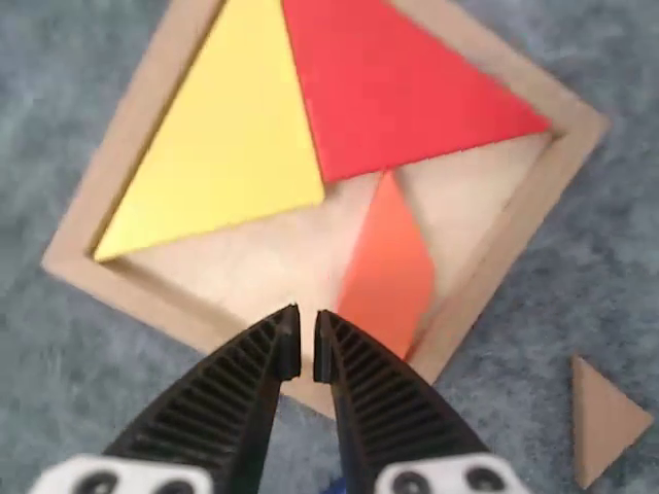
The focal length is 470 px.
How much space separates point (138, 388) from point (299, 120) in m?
0.098

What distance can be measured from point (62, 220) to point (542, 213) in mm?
145

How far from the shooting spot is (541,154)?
0.146m

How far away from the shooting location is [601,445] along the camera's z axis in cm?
15.8

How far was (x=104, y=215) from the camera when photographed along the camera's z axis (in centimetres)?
13.3

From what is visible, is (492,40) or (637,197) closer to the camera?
(492,40)

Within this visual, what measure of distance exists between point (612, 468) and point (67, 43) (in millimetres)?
228

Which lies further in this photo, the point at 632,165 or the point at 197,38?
the point at 632,165

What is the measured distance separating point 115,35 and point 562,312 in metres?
0.163

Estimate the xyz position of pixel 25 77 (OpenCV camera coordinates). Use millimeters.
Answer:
(-84, -46, 132)

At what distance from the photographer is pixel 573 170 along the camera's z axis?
0.466ft

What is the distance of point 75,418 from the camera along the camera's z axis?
15.1 cm

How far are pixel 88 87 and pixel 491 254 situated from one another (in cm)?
13.0

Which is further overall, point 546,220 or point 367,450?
point 546,220

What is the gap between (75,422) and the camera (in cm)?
15.1

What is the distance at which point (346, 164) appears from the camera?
133 millimetres

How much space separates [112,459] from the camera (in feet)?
0.246

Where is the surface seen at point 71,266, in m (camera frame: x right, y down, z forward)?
(-0.073, 0.007, 0.135)

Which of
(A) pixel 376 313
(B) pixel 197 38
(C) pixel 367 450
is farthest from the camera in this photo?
(A) pixel 376 313

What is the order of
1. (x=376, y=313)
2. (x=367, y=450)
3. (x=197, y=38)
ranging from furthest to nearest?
(x=376, y=313), (x=197, y=38), (x=367, y=450)

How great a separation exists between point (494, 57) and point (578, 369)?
105 millimetres

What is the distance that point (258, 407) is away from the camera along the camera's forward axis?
0.095m

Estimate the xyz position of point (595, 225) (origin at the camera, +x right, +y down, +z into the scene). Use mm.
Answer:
(88, -5, 153)
